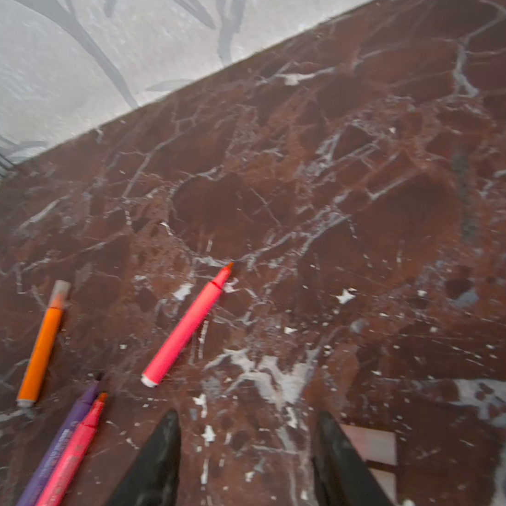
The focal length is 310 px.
After mirroring the image top-to-bottom, is the red-pink pen @ 67,464 on the right or left side? -> Left
Relative to the orange pen @ 34,376, which way, left or right in the camera view, is the gripper's sideways misalignment? -> Right
Where should a robot be, left or right of the orange pen @ 34,376, to push it away from the side edge of the picture it's nearest? -> Left
If the robot collected items in top-down order as shown in the photo, which of the purple pen @ 37,483 or the orange pen @ 34,376 would be collected later? -> The purple pen
Which side of the frame should the arm head for if it wants to touch the red-pink pen @ 67,464: left or right? -> Left
